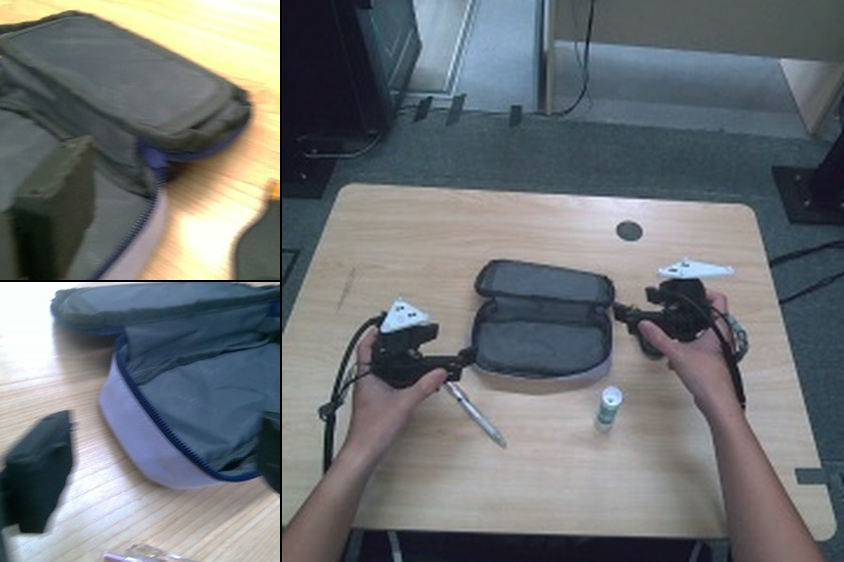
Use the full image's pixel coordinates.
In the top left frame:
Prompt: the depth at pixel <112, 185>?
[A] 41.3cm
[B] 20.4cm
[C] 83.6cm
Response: B

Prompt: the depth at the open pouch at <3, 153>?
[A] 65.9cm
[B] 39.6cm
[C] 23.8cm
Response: C

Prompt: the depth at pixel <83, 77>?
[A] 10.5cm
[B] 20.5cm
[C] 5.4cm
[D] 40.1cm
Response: B

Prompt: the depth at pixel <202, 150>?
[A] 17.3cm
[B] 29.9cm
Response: A

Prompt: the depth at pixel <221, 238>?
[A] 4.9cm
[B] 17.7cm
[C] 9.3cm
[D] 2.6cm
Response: B

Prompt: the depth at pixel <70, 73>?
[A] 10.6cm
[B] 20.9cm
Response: B

